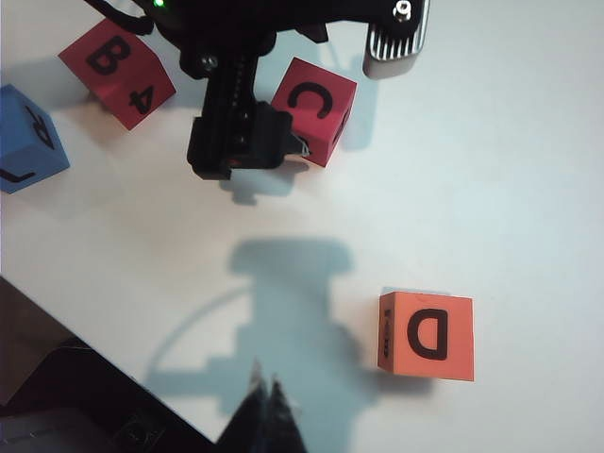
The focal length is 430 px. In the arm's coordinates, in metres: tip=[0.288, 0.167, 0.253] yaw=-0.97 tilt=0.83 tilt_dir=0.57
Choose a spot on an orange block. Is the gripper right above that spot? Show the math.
Orange block: pixel (427, 332)
Spot straight below the gripper: (287, 360)
Offset right in the image: about 0.088 m
Offset up in the image: about 0.019 m
Image right, in the arm's axes = (cos(yaw), sin(yaw)) = (cos(-0.97), sin(-0.97)) = (0.565, -0.825)
Image up, in the arm's axes = (-sin(yaw), cos(yaw)) = (0.825, 0.565)
Move = offset right * image right + offset up * image up = 0.088 * (0.565, -0.825) + 0.019 * (0.825, 0.565) = (0.065, -0.062) m
Target = tip + move = (0.288, 0.167) + (0.065, -0.062) = (0.353, 0.105) m
Length of the move = sqrt(0.065^2 + (-0.062)^2) = 0.090 m
Lined up (within 0.02 m)? 0.090 >= 0.02, so no
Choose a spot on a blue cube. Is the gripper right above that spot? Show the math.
Blue cube: pixel (32, 155)
Spot straight below the gripper: (287, 360)
Offset right in the image: about -0.184 m
Offset up in the image: about 0.135 m
Image right, in the arm's axes = (cos(yaw), sin(yaw)) = (cos(-0.97), sin(-0.97)) = (0.565, -0.825)
Image up, in the arm's axes = (-sin(yaw), cos(yaw)) = (0.825, 0.565)
Move = offset right * image right + offset up * image up = -0.184 * (0.565, -0.825) + 0.135 * (0.825, 0.565) = (0.007, 0.228) m
Target = tip + move = (0.288, 0.167) + (0.007, 0.228) = (0.295, 0.395) m
Length of the move = sqrt(0.007^2 + 0.228^2) = 0.228 m
Lined up (within 0.02 m)? 0.228 >= 0.02, so no
